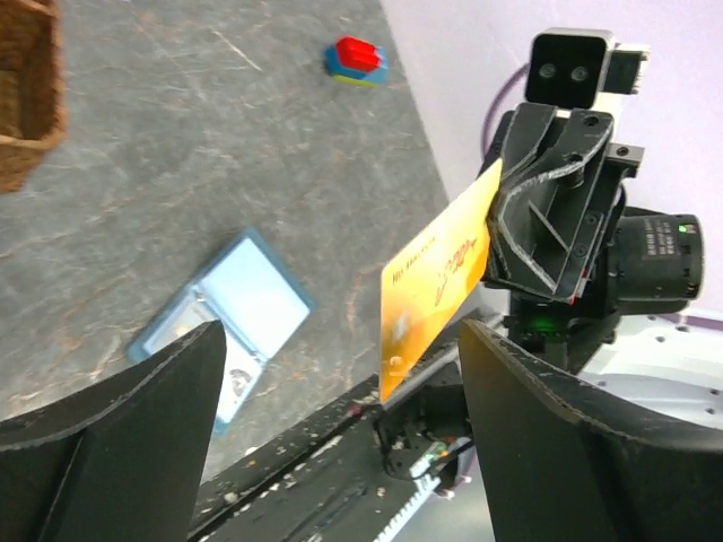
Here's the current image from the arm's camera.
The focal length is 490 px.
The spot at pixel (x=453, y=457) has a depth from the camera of 62.1 centimetres.
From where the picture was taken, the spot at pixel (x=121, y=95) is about 40.4 centimetres away.
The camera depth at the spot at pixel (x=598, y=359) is 37.9 centimetres.
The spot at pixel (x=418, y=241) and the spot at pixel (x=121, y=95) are 37.0 centimetres apart.
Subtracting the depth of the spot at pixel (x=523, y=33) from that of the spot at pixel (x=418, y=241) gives -58.6 centimetres.
